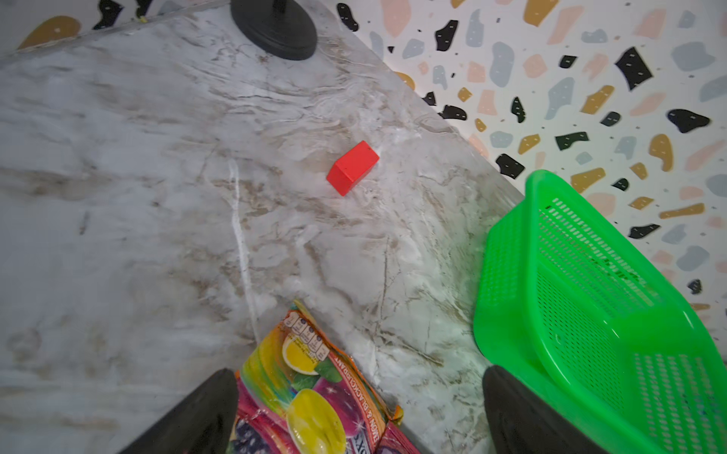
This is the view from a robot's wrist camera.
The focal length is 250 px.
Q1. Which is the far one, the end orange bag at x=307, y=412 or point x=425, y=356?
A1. point x=425, y=356

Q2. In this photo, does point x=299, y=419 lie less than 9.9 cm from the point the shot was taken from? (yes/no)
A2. no

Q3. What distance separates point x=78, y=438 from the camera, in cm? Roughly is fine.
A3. about 14 cm

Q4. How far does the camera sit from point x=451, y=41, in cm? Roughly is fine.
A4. about 40 cm

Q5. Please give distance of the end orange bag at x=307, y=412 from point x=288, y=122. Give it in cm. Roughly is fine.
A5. about 26 cm

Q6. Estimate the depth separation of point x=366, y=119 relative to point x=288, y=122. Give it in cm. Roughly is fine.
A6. about 7 cm

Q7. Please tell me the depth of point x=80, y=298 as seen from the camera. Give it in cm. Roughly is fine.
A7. about 16 cm

